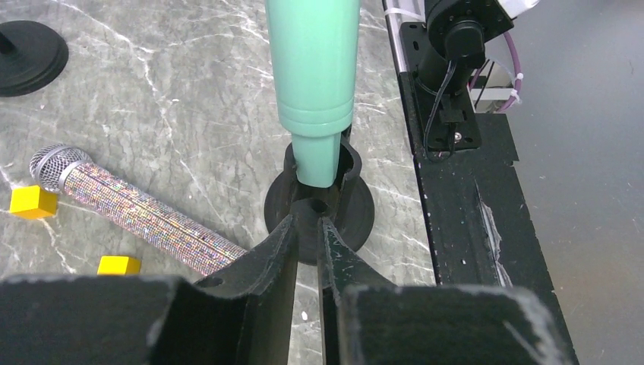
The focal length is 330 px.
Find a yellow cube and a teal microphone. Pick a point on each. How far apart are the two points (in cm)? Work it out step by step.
Yellow cube: at (34, 201), depth ≈ 31.4 cm
Teal microphone: at (311, 24), depth ≈ 10.4 cm
Offset across the image ≈ 28.3 cm
Depth offset = 31.4 - 10.4 = 21.0 cm
Total distance = √(offset across the image² + depth offset²) = √(28.3² + 21.0²) = 35.2 cm
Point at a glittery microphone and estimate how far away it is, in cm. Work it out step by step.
Pixel: (65, 172)
Edges: (125, 229), (145, 193)
Apparent size = √((145 - 125)² + (229 - 193)²) = 41 px
Physical size ≈ 3.7 cm
Distance from the camera = focal length · physical size / apparent size = 330 · 3.7 / 41 = 29.8 cm
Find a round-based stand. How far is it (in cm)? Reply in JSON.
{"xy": [34, 52], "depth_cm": 39.4}
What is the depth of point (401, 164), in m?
0.380
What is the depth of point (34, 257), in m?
0.318
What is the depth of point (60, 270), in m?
0.315
